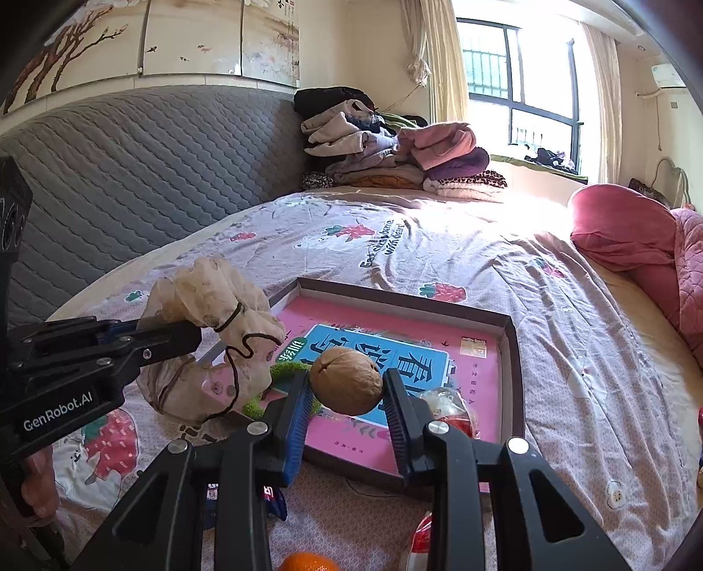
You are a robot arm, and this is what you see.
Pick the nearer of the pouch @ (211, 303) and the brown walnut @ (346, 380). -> the brown walnut
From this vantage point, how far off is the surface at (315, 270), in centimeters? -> about 46.2 cm
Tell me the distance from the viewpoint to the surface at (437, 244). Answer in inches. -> about 21.0 in
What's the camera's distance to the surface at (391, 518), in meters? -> about 0.144 m
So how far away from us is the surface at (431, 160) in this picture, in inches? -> about 38.2 in
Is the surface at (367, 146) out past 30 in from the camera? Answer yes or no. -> yes
